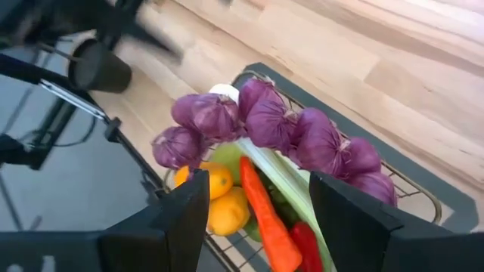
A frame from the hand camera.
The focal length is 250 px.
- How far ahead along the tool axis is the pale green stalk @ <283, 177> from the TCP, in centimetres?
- approx. 14.9 centimetres
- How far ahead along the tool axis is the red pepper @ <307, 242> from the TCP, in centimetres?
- approx. 13.2 centimetres
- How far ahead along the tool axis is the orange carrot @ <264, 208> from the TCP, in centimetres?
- approx. 14.5 centimetres
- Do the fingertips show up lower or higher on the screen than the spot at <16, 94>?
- lower
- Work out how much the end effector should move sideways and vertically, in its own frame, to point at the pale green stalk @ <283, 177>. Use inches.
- right 1.5 inches, down 3.3 inches
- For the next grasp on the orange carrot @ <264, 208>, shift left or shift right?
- right
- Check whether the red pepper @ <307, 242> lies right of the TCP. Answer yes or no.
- yes
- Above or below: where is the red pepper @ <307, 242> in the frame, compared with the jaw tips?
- below
